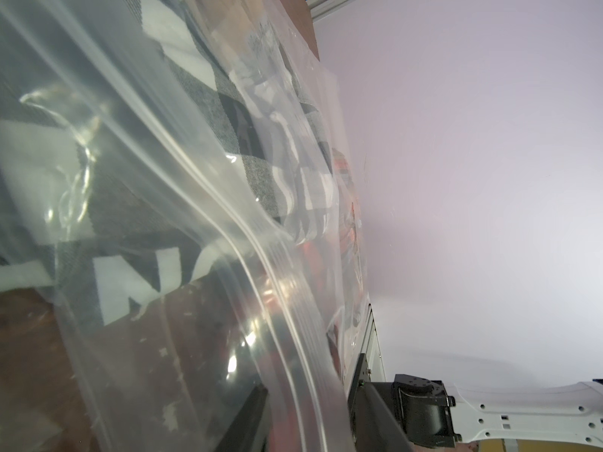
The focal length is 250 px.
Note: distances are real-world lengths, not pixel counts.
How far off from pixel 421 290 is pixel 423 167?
283 mm

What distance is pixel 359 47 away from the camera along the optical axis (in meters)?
0.595

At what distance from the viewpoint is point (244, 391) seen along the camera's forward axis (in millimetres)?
154

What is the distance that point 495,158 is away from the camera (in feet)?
1.717

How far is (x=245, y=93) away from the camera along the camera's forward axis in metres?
0.193

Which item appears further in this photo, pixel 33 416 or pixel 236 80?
pixel 236 80

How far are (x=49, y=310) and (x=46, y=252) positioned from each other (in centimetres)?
2.2

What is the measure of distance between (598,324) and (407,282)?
369 mm

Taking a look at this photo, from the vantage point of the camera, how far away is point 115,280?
4.30 inches

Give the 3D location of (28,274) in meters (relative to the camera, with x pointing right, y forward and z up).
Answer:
(-0.098, 0.094, -0.016)

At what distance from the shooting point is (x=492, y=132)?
1.704ft

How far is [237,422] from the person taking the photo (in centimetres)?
7.1

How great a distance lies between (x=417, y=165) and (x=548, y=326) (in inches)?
17.07

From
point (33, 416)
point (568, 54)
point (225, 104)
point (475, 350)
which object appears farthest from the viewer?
point (475, 350)

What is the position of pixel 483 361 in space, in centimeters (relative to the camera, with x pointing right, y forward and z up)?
(44.0, 58.6, -30.5)

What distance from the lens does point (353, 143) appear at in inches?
25.06

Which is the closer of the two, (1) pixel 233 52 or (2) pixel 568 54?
(1) pixel 233 52
